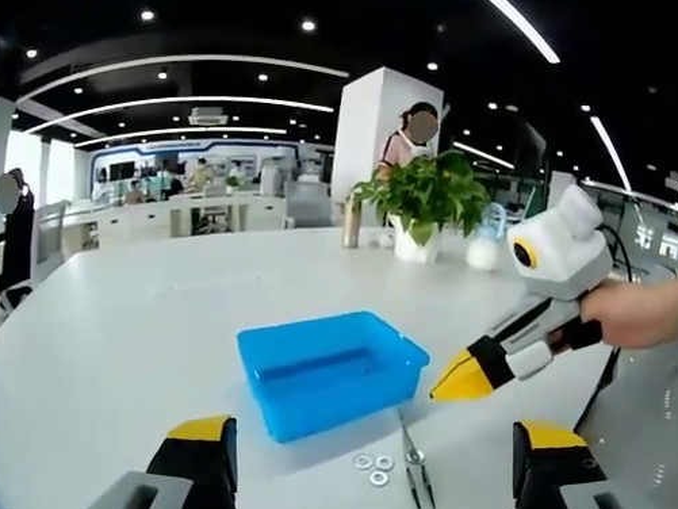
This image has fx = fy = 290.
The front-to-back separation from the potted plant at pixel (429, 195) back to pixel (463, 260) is 18 centimetres.
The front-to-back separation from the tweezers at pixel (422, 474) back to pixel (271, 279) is 44 centimetres.
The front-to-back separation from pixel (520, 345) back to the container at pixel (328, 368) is 15 centimetres.
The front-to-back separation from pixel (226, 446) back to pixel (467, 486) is 8 centimetres.
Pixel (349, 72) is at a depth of 311 centimetres.
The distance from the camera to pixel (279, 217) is 274 centimetres.
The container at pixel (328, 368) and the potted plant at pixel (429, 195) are 56 centimetres apart.
